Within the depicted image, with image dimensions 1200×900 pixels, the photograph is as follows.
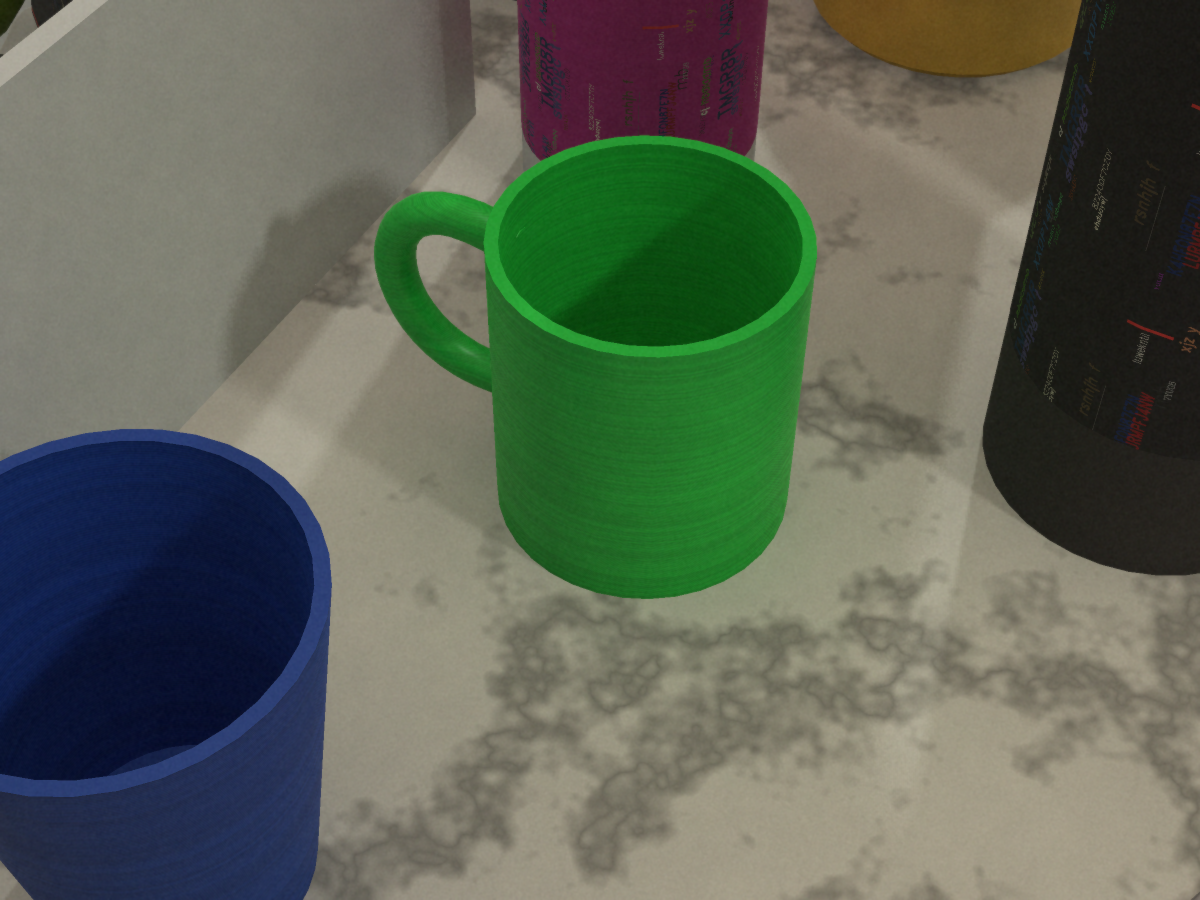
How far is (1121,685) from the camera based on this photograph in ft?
1.33

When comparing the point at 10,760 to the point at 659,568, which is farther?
the point at 659,568

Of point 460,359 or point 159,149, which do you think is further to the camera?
point 460,359

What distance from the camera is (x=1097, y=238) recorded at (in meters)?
0.37

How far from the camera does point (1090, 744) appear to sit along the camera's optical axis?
1.300 ft

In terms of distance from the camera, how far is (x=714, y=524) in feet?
1.34

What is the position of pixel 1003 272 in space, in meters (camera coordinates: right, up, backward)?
(0.109, 0.048, -0.497)

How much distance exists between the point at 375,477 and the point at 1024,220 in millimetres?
198

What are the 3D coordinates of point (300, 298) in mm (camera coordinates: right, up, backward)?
(-80, 40, -488)

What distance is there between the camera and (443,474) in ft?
1.47

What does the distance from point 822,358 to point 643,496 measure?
0.10m

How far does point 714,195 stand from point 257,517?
0.14m

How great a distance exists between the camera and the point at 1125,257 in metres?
0.37

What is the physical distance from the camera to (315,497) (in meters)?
0.44

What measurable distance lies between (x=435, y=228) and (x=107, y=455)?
0.10m

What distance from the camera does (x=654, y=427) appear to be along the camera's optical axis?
0.38 m
